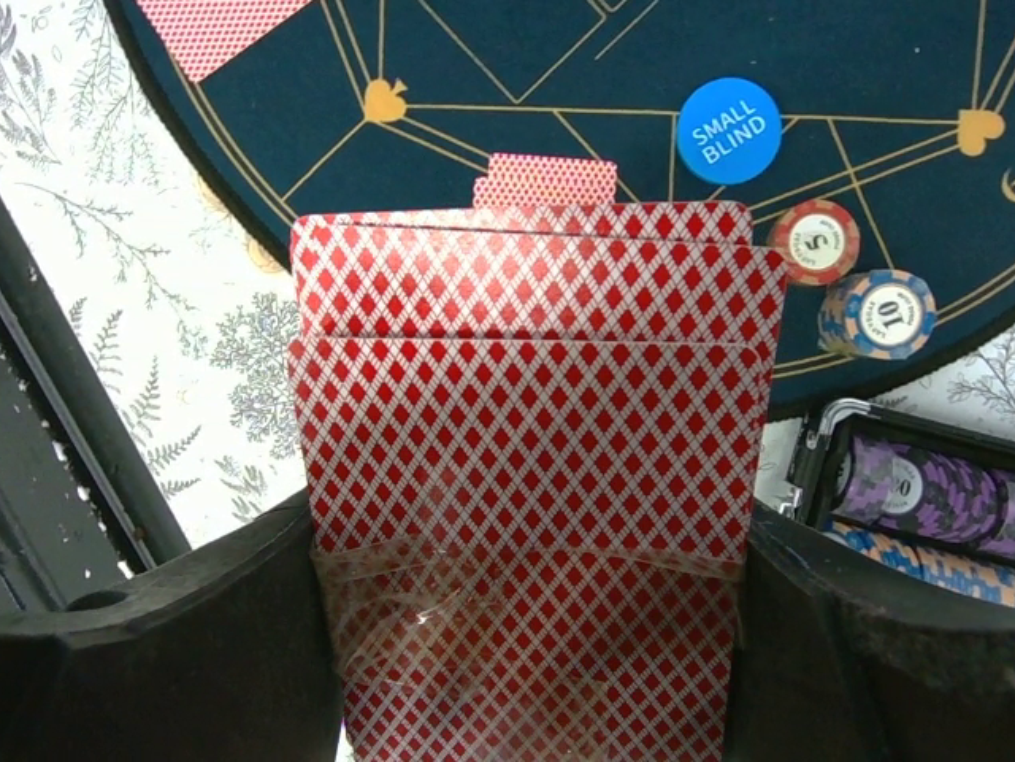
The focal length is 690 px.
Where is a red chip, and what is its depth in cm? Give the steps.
Position in the image: (814, 234)
Edges: (796, 205), (838, 278)
Size in the image = √((838 - 796)² + (278 - 205)²) = 84 px
Actual size ≈ 4.0 cm
Depth = focal length · actual size / size in the image = 690 · 4.0 / 84 = 32.9 cm
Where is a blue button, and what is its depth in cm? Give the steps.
Position in the image: (730, 127)
Edges: (677, 131), (782, 131)
Size in the image = 782 - 677 = 105 px
Actual size ≈ 5.0 cm
Depth = focal length · actual size / size in the image = 690 · 5.0 / 105 = 32.9 cm
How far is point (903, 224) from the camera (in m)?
0.335
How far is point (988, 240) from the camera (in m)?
0.334
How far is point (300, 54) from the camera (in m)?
0.335
